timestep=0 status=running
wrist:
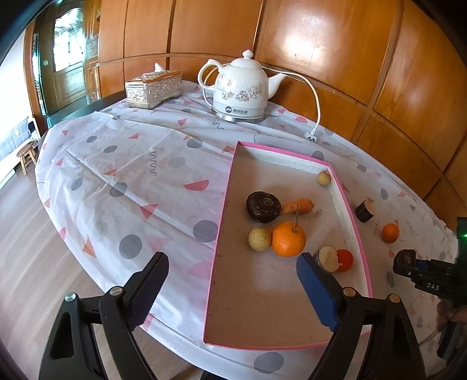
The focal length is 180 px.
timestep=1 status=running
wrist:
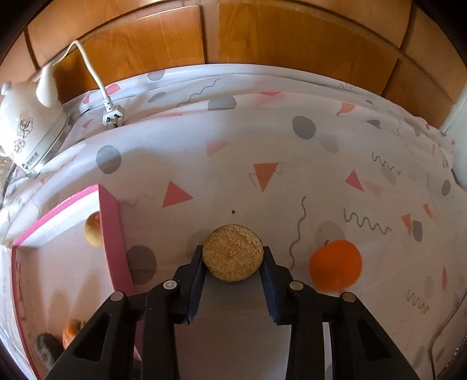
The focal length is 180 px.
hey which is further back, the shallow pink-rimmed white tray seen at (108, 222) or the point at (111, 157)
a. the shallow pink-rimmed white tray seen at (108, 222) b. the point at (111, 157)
b
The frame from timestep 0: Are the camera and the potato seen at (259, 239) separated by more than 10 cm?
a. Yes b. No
a
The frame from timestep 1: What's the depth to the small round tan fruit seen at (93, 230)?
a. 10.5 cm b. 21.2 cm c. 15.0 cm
a
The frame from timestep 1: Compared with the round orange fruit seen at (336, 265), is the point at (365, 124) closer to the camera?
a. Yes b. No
b
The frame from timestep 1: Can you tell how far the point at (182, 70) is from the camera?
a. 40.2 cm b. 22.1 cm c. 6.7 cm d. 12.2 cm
b
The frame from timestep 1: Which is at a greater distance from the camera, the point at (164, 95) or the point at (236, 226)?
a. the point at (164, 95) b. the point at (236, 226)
a
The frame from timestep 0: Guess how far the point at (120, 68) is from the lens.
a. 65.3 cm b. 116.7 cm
a
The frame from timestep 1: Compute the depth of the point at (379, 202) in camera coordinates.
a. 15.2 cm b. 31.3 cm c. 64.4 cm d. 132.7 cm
a
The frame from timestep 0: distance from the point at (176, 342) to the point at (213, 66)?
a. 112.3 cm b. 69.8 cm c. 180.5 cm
b
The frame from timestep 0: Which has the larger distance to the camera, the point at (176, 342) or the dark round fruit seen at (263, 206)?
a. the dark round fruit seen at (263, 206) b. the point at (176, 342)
a
